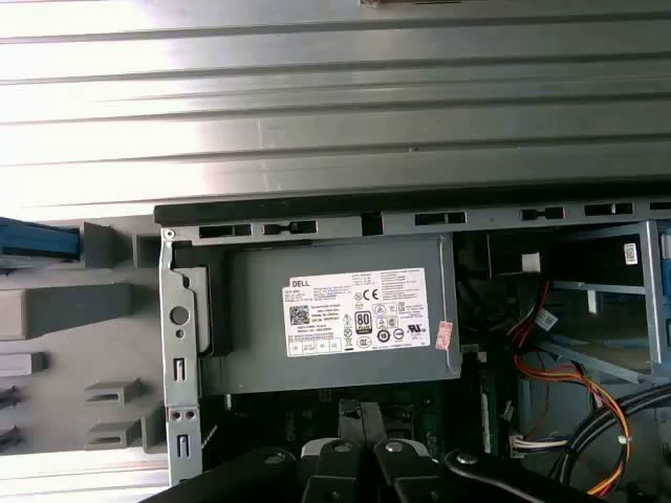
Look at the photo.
Measured from the camera, the spot at 170,381 is twenty centimetres away.
From the viewpoint of this photo, the spot at 81,145 is thirty-eight centimetres away.
Between the spot at 186,276 and the spot at 474,63, the distance is thirty-four centimetres.
The estimated depth of the spot at 186,276 from the camera is twenty-one centimetres.
Of the spot at 474,63 and the spot at 392,291, the camera is closer to the spot at 392,291.
The depth of the spot at 570,408 is thirty-four centimetres.
